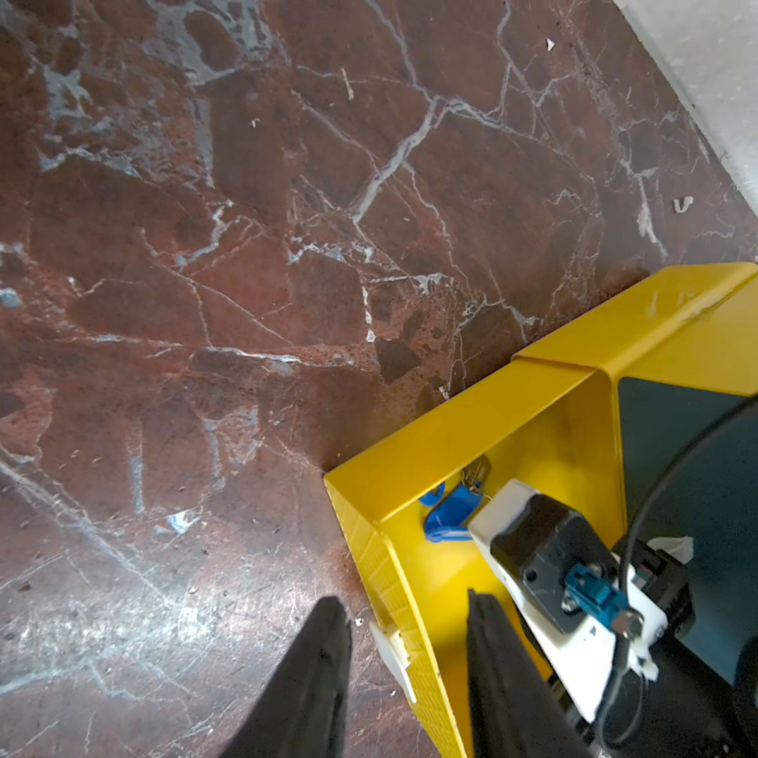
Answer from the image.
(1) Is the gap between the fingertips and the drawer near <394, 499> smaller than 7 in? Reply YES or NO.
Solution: YES
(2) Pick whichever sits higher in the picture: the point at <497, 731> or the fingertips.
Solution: the fingertips
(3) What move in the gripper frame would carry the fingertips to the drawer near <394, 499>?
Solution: 0.2 in to the left, 1.6 in down, 3.1 in forward
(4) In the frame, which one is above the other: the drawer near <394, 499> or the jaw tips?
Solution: the drawer near <394, 499>
